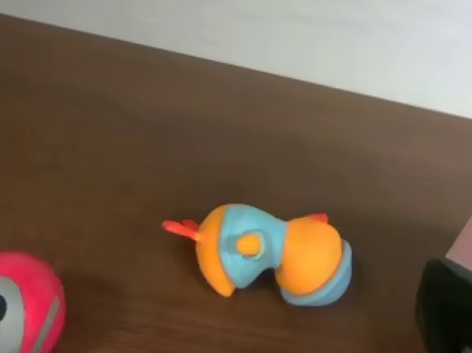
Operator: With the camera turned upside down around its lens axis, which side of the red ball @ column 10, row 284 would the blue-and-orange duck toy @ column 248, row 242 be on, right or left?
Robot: Left.
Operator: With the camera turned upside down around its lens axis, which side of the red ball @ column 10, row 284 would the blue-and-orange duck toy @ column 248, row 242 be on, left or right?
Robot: Left.
